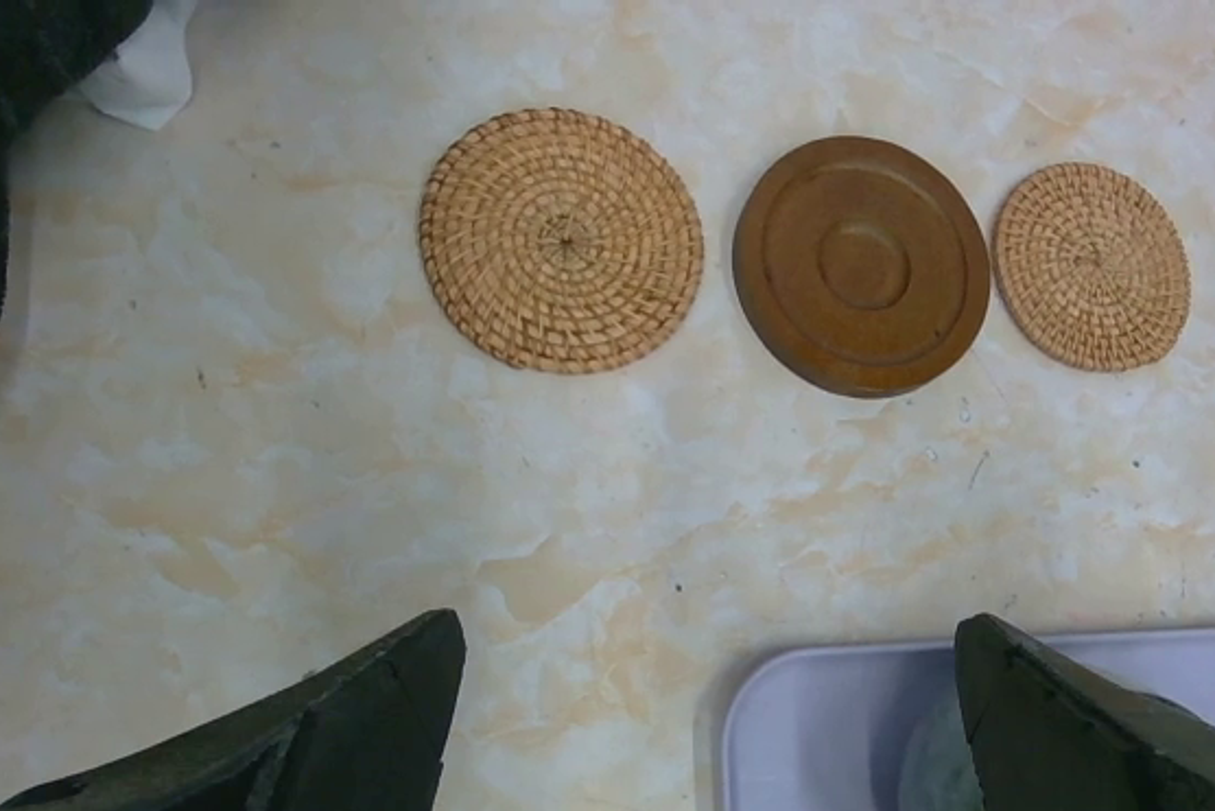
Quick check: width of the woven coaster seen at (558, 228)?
Approx. 4.2 inches
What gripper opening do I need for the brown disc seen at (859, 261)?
Approx. 4.3 inches
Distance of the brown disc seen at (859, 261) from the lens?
Approx. 13.6 inches
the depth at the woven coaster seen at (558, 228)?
Approx. 12.7 inches
